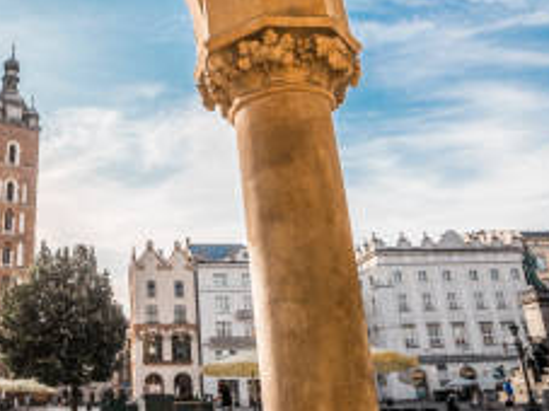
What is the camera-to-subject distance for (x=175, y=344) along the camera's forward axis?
150 feet

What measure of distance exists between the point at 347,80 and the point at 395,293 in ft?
147

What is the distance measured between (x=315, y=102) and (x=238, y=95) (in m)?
0.52

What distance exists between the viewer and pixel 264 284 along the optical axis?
3.93 m

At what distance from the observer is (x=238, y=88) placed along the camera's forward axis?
4.24 meters

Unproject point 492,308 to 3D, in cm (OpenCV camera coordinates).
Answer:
(1436, 711, 4956)

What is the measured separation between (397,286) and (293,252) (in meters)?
45.6

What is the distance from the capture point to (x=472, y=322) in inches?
1937

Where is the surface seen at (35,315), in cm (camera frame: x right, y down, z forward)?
(-953, 444, 2208)

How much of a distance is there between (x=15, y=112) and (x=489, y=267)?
44.1m

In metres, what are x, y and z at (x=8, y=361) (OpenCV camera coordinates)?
(-10.63, 6.32, 22.03)

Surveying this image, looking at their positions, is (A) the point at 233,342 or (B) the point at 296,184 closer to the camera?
(B) the point at 296,184

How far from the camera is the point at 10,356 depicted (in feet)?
71.0

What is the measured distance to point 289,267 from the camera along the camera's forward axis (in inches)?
152

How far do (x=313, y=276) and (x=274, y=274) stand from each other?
0.23m

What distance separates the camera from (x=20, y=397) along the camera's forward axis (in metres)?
42.2

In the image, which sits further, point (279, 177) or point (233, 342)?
point (233, 342)

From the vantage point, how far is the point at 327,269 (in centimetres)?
391

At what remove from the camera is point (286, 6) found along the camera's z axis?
4.37m

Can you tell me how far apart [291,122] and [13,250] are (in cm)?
5308
